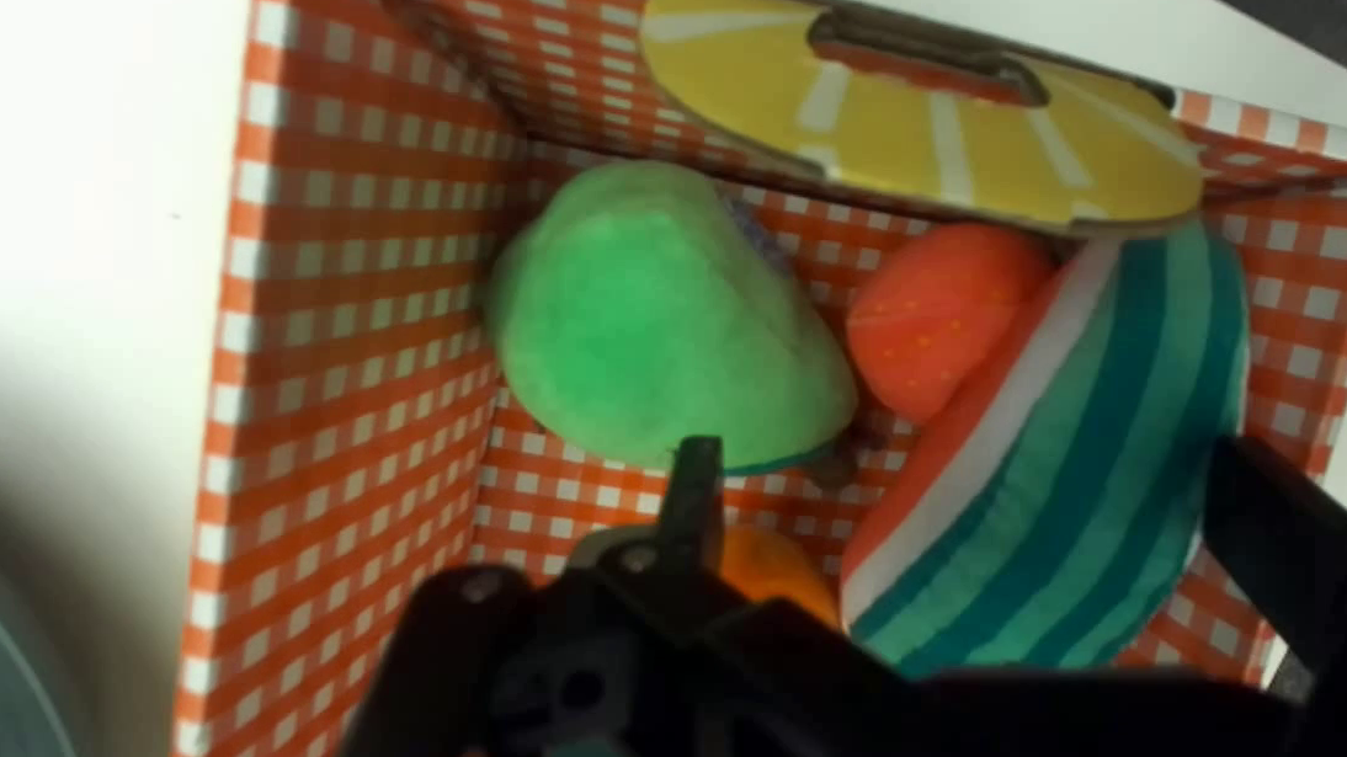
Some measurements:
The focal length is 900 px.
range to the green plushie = 17 centimetres
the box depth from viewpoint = 16 centimetres
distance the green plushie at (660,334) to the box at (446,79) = 6 centimetres
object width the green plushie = 7 centimetres
